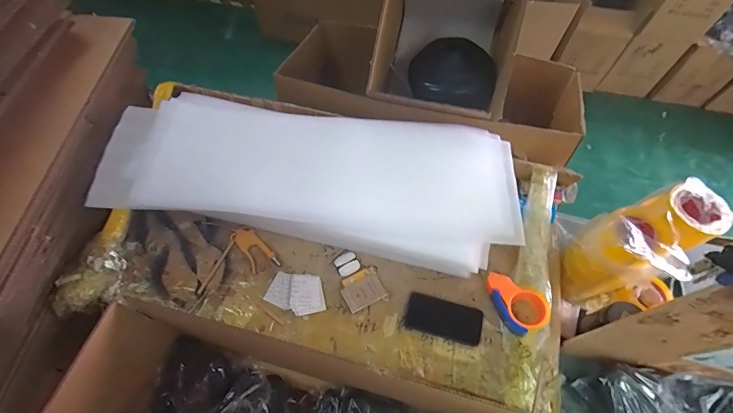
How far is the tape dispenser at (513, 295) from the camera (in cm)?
80.9
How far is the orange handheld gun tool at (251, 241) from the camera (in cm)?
86.0
